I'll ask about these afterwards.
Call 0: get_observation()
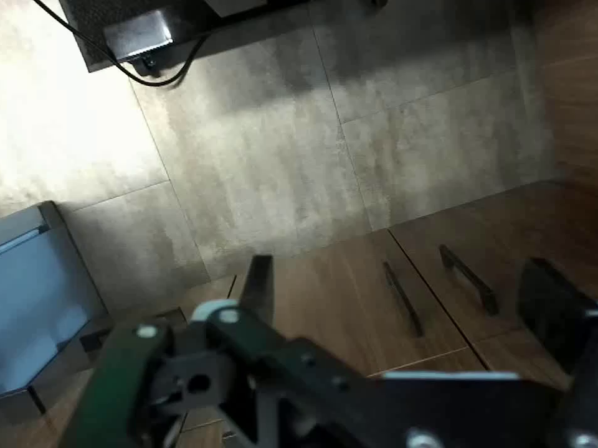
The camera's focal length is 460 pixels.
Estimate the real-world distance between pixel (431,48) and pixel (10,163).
About 106.9 centimetres apart.
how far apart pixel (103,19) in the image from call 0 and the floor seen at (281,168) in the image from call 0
Estimated: 49.4 centimetres.
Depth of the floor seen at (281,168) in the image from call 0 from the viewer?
114.9 centimetres.
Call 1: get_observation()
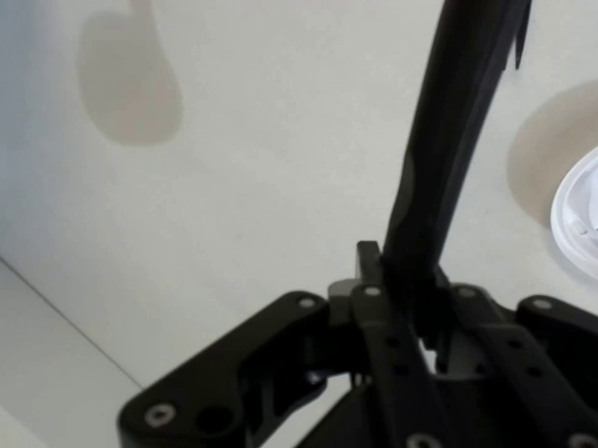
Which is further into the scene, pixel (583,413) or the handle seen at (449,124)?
The handle seen at (449,124) is farther.
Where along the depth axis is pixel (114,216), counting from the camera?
Somewhere near 39.8 centimetres.
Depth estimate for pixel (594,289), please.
The camera is 27.4 centimetres from pixel (594,289).
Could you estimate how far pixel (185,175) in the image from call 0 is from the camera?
Somewhere near 115.8 centimetres.
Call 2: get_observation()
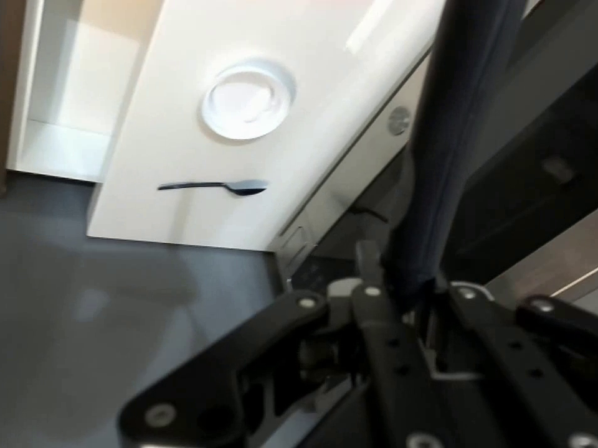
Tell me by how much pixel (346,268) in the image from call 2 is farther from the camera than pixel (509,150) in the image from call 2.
Pixel (346,268) in the image from call 2 is 16.7 centimetres farther back.
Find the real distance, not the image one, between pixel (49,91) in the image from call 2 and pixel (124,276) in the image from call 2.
Straight line: 25.7 centimetres.
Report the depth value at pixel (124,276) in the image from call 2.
61.5 centimetres or so.
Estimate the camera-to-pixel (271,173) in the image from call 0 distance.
Depth: 115.3 centimetres.
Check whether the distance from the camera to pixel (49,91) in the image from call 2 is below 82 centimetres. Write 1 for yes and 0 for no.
1
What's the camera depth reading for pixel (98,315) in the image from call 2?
Estimated at 57.0 centimetres.
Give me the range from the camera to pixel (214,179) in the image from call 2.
That's 58.1 centimetres.
